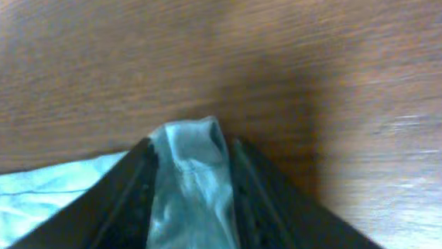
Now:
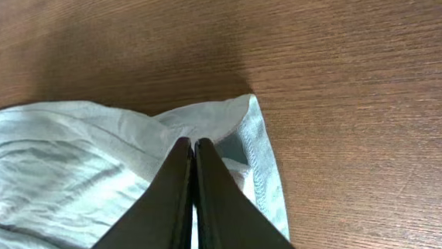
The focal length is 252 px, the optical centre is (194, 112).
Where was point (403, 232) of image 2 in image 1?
out of view
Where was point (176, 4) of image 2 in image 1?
out of view
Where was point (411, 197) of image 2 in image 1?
out of view
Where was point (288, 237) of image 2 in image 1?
out of view
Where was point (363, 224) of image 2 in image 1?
out of view
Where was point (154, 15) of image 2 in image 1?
[39, 15]
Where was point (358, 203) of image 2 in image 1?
out of view
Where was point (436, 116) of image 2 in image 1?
out of view
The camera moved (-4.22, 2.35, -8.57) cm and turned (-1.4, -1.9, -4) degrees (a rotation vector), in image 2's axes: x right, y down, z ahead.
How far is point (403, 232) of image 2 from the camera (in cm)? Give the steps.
In image 1: out of view, so can't triangulate
Estimated depth ≈ 14.9 cm
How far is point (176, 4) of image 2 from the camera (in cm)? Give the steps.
In image 1: out of view, so can't triangulate
Estimated depth ≈ 21.5 cm
